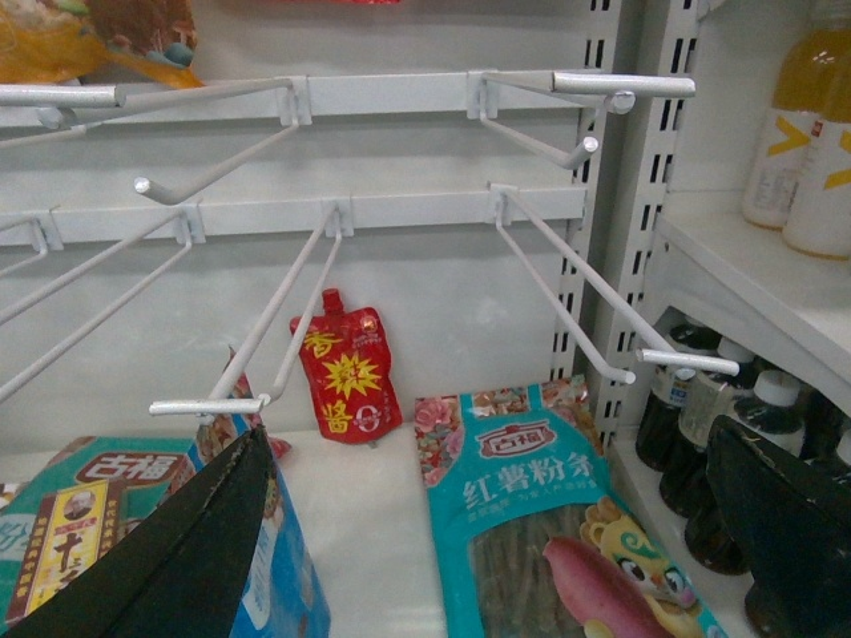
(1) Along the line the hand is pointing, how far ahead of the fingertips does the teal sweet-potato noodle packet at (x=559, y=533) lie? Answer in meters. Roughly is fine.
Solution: approximately 0.21 m
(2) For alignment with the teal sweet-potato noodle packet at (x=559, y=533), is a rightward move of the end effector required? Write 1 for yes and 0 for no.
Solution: 1
